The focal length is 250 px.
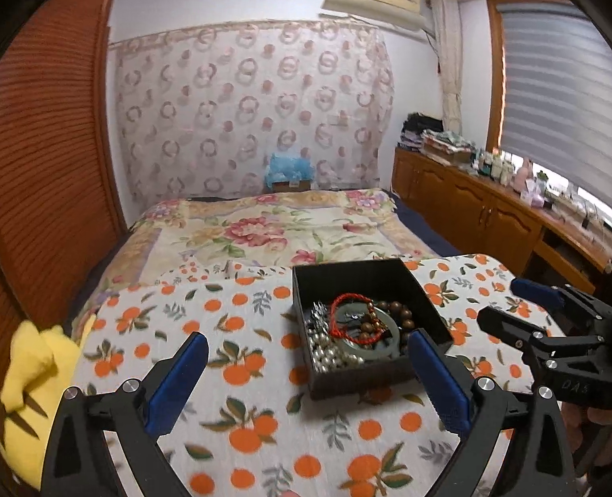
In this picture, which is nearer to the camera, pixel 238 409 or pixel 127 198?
pixel 238 409

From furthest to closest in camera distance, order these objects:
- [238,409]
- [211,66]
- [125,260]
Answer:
[211,66], [125,260], [238,409]

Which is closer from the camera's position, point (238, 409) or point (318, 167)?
point (238, 409)

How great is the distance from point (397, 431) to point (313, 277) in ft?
0.587

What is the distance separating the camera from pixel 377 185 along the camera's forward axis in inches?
84.72

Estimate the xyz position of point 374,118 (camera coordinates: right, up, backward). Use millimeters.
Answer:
(576, 1115, -1857)

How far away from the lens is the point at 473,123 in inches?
58.78

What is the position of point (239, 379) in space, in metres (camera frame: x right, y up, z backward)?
(-0.063, -0.123, -0.204)

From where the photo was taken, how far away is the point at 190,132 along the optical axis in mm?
1648

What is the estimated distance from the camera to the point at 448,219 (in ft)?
5.049

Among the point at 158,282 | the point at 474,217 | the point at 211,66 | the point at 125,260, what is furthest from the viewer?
the point at 211,66

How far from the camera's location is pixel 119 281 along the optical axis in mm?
631

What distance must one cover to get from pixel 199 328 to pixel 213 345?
30 millimetres

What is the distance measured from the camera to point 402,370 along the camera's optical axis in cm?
18.2

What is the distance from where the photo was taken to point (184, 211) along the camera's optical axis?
3.852 ft

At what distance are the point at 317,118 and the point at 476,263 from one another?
6.013 feet

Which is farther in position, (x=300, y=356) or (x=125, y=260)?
(x=125, y=260)

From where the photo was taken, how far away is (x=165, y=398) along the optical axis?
63 millimetres

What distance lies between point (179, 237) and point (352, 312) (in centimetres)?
96.8

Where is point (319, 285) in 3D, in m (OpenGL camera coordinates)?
(0.015, -0.041, -0.273)

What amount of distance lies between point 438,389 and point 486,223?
1548 millimetres

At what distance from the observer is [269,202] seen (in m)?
1.317

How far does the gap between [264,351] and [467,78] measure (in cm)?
237.8
